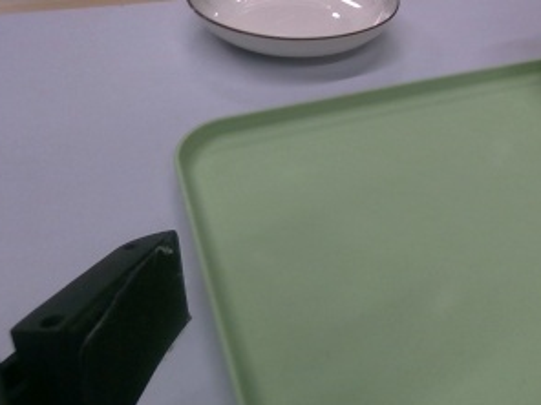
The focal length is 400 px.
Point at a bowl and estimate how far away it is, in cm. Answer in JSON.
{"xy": [286, 22], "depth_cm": 35.4}
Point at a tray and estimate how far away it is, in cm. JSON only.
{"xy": [386, 203], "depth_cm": 22.1}
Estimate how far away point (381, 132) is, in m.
0.261
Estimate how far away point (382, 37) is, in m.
0.360
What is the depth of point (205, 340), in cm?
16.6
